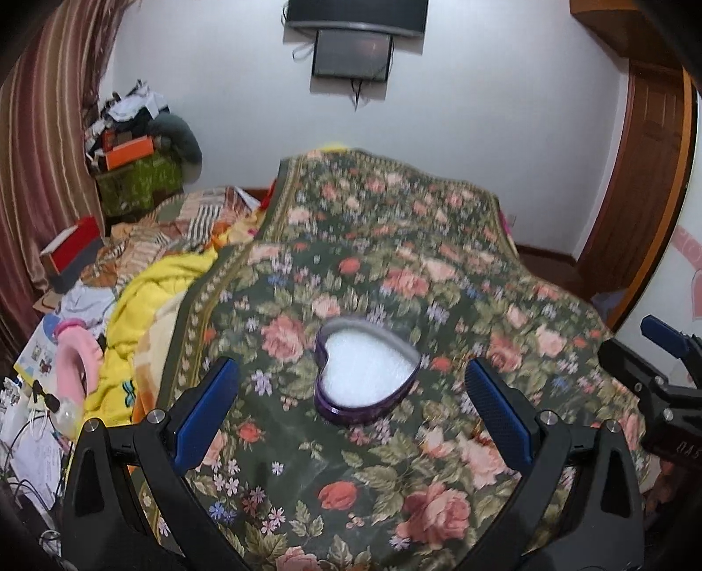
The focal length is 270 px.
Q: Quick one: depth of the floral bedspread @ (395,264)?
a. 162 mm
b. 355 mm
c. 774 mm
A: b
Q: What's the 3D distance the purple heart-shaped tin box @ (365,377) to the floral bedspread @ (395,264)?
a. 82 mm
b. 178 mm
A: b
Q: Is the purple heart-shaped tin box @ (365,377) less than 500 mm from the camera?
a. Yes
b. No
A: a
